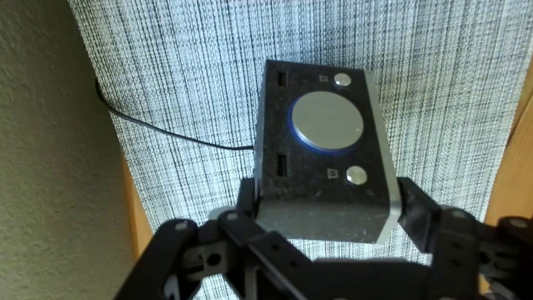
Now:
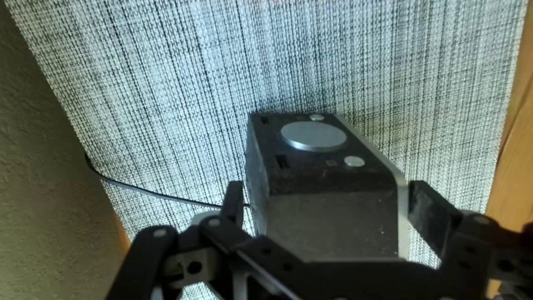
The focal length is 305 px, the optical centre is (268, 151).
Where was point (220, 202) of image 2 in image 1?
[227, 142]
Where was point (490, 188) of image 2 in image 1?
[501, 157]
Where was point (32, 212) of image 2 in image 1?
[32, 140]
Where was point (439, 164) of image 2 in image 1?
[453, 125]
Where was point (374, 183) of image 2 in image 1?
moved
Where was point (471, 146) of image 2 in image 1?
[487, 108]
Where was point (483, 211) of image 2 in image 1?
[491, 182]
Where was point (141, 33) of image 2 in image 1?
out of view
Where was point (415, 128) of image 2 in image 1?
[433, 81]
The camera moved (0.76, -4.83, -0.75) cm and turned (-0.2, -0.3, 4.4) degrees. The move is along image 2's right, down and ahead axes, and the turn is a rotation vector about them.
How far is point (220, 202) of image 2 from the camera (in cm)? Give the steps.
In image 1: (227, 142)
Lens distortion: small
Without the rotation = (227, 142) rotated by (0.2, 0.3, -4.4) degrees = (228, 144)
Parallax in y = 144 - 202 = -58 px
Pixels from centre = 144 - 151 = -7 px
Depth = (focal length · move down - pixels from centre · move ahead) / parallax = (305 · (-4.83) - (-7) · (-0.75)) / (-58) = (-1473.15 - 5.25) / (-58) = -1478.4 / (-58) = 25.5 cm
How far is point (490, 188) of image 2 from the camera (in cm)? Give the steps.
In image 1: (501, 157)
Lens distortion: small
Without the rotation = (501, 157) rotated by (0.2, 0.3, -4.4) degrees = (503, 138)
Parallax in y = 138 - 188 = -50 px
Pixels from centre = 138 - 151 = -13 px
Depth = (focal length · move down - pixels from centre · move ahead) / parallax = (305 · (-4.83) - (-13) · (-0.75)) / (-50) = (-1473.15 - 9.75) / (-50) = -1482.9 / (-50) = 29.7 cm
